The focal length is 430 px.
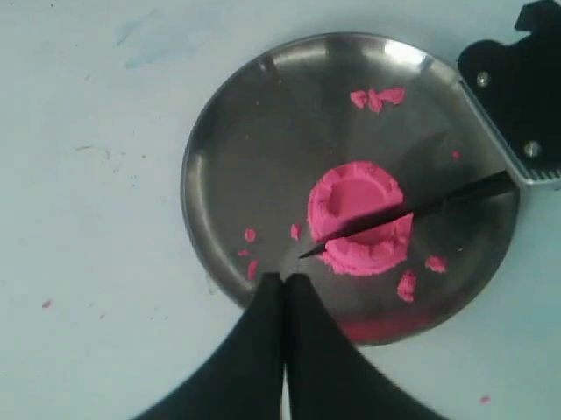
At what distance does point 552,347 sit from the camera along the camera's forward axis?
0.295 meters

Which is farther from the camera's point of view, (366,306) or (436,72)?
(436,72)

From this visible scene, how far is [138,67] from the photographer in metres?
0.414

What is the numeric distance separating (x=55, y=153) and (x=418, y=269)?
32.8 cm

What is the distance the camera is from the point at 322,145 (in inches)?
14.33

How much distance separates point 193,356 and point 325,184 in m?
0.164

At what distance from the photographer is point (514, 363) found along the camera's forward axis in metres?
0.295

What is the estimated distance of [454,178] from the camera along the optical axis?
341 millimetres

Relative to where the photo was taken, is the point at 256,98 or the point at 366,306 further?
the point at 256,98

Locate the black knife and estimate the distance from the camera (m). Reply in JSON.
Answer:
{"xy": [411, 210], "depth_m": 0.334}

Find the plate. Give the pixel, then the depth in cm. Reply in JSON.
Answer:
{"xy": [378, 95], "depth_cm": 37.1}

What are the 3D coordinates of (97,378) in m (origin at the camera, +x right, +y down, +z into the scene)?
(-0.138, 0.143, 0.331)

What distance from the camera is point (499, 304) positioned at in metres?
0.308

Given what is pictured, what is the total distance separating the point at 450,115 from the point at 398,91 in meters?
0.047

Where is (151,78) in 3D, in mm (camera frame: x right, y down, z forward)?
(-121, -106, 409)

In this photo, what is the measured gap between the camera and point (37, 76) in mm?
422

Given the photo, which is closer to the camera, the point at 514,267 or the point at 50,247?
the point at 514,267

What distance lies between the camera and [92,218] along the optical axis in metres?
0.371

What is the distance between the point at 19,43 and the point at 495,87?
43.8cm

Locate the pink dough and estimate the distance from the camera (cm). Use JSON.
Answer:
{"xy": [357, 194], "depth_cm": 31.1}
